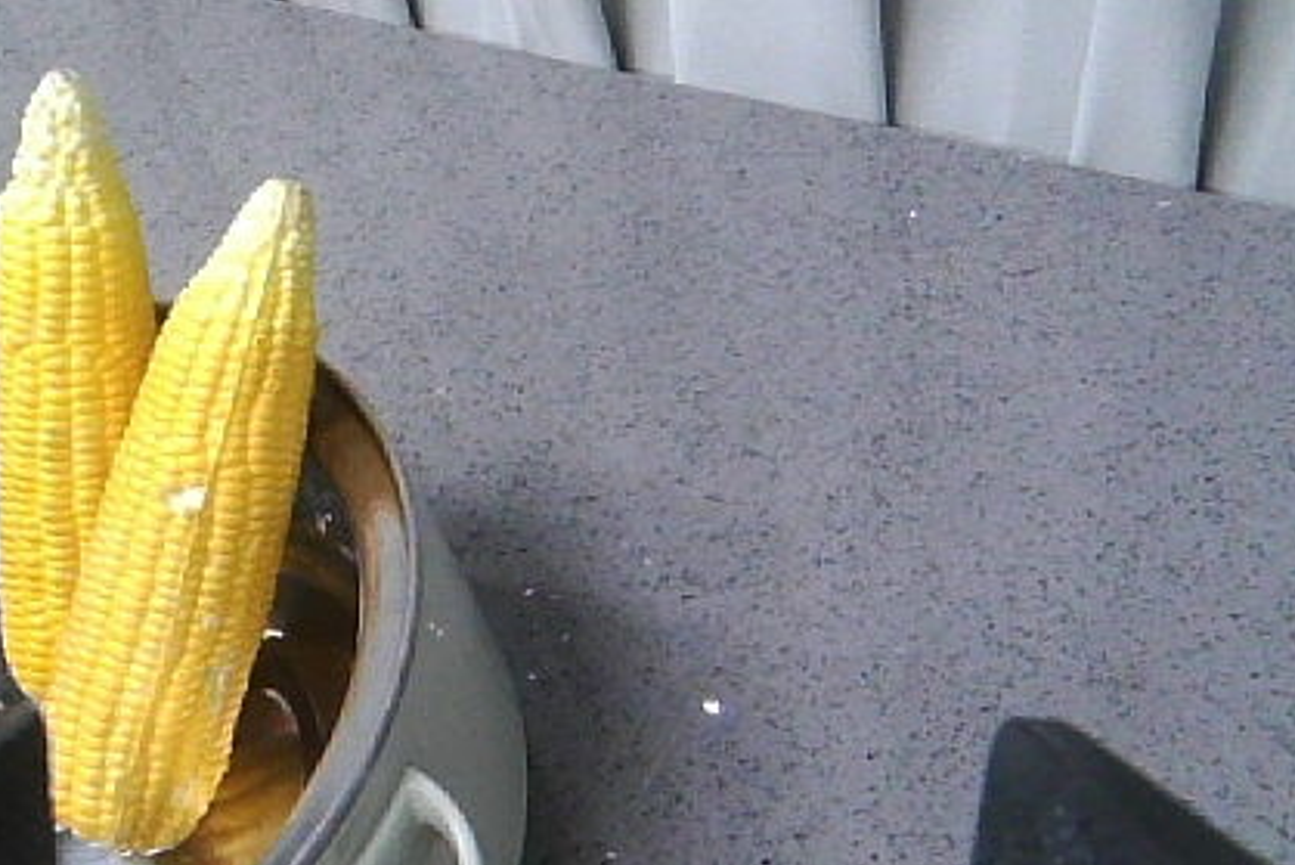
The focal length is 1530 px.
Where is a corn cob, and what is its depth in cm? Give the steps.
Pixel: (69, 258)
Endpoints: (66, 72), (77, 580)
Size in the image = sqrt((77 - 66)**2 + (580 - 72)**2) = 508 px
Physical size ~ 13.3 cm
Depth = focal length * physical size / size in the image = 1530 * 13.3 / 508 = 40.1 cm
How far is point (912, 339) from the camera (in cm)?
56.5
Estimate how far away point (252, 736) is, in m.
0.45
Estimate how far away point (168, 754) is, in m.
0.39
